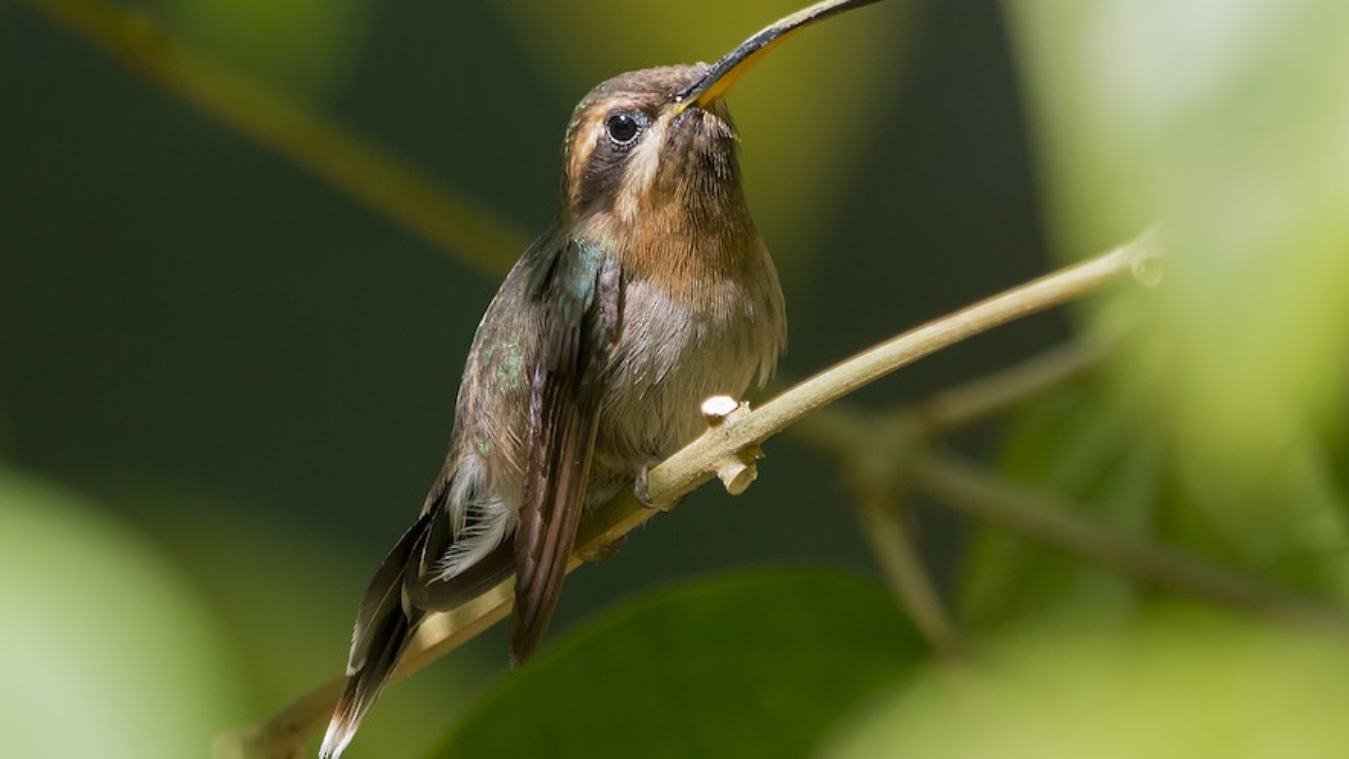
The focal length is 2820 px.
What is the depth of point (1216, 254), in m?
0.15
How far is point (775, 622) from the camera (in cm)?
27.2
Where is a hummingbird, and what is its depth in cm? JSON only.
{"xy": [586, 359], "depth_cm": 28.7}
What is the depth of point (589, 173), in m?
0.31
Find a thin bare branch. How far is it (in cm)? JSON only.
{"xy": [699, 469], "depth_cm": 22.9}
